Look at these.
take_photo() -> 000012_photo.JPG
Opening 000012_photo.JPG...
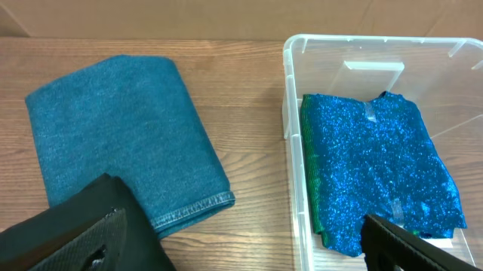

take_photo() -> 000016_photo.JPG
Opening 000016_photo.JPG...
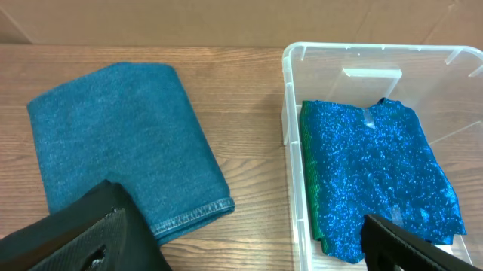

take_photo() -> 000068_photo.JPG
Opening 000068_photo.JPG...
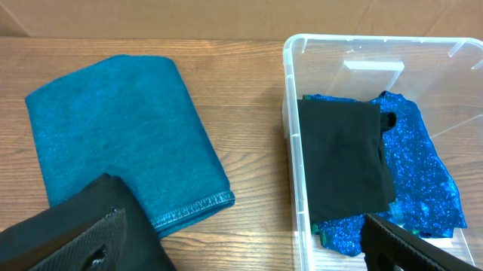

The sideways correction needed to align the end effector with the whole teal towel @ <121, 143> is 17.0 centimetres to the left.
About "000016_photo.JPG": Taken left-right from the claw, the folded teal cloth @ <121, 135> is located 17.6 centimetres to the left.
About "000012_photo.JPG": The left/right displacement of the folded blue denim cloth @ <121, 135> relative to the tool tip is 17.2 centimetres to the left.
